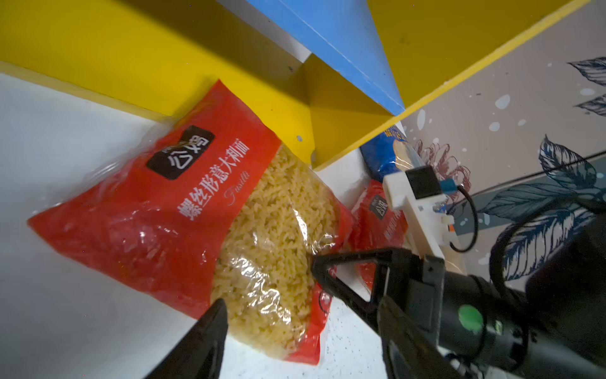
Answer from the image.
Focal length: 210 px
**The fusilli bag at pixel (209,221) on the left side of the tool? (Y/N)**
Y

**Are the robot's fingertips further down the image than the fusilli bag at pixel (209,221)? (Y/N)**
Y

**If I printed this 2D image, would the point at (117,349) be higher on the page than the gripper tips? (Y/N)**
N

